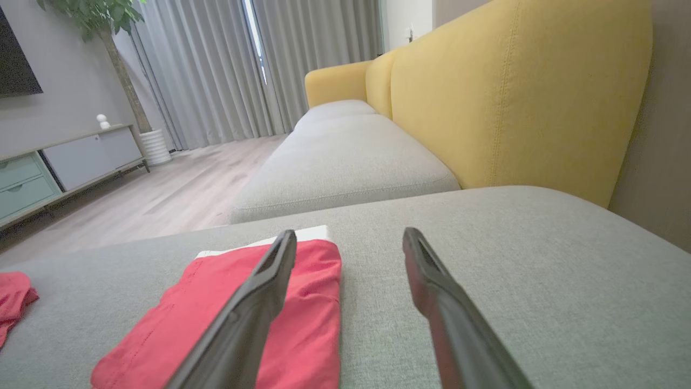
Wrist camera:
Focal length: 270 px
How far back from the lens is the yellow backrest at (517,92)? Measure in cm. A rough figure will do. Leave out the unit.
47
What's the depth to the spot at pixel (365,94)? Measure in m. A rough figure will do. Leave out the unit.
2.53
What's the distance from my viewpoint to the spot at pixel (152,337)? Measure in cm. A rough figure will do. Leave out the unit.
20
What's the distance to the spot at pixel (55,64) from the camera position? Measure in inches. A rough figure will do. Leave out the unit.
83
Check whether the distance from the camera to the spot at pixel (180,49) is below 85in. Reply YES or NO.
NO
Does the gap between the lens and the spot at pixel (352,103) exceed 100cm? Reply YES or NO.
YES
